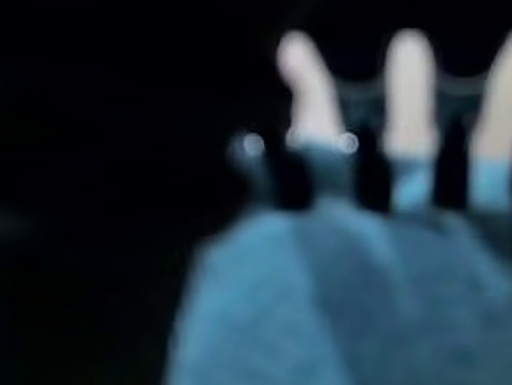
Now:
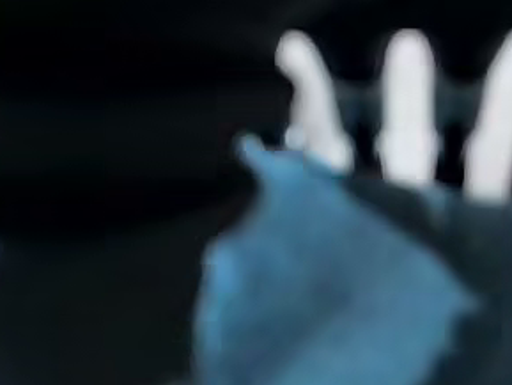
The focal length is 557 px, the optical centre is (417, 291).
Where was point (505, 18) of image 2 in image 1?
on the gripper
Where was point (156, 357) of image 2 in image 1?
on the gripper
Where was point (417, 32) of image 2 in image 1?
on the gripper
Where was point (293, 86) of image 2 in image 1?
on the gripper
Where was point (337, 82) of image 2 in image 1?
on the gripper
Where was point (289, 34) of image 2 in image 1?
on the gripper
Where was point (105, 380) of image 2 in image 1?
on the gripper
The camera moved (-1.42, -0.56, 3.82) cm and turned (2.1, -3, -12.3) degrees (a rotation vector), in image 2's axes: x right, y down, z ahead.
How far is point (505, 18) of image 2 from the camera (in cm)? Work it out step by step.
Match in image 1: it moves with the camera, so can't triangulate
Depth: about 8.5 cm
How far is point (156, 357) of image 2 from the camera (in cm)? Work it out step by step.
Match in image 1: it moves with the camera, so can't triangulate
Depth: about 6.2 cm
